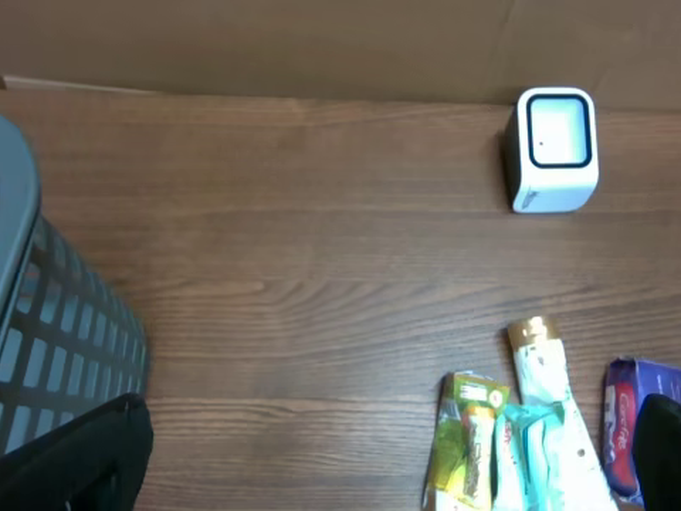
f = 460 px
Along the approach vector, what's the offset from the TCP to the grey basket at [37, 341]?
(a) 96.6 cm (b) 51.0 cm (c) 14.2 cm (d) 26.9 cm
c
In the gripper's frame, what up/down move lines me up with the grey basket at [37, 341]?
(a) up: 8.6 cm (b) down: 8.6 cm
b
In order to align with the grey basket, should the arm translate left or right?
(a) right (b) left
b
